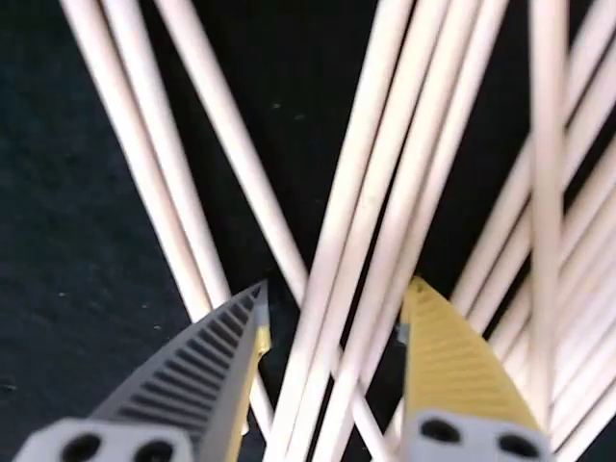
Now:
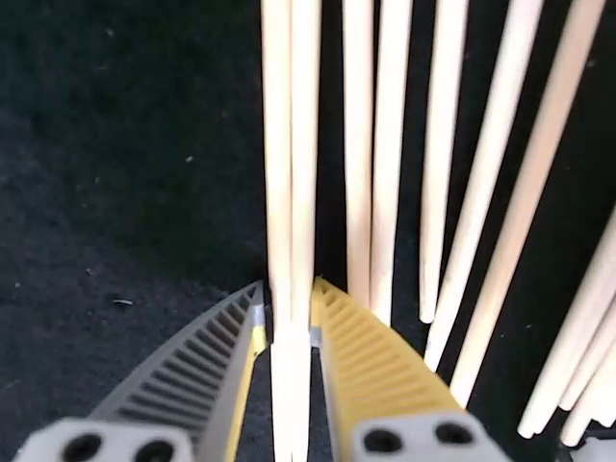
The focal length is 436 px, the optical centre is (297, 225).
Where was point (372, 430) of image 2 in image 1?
on the gripper
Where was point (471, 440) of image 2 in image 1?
on the gripper
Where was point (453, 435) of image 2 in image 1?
on the gripper
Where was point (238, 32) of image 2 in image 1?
moved
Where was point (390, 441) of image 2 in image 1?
on the gripper
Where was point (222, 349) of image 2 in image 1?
on the gripper
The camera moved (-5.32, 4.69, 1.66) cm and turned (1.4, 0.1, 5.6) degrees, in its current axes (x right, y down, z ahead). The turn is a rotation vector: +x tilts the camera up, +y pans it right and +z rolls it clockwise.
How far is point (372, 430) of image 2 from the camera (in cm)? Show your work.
Same point in image 1: it moves with the camera, so can't triangulate
Depth by eye ≈ 7.5 cm
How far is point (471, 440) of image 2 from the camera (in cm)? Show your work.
Same point in image 1: it moves with the camera, so can't triangulate
Depth by eye ≈ 7.3 cm
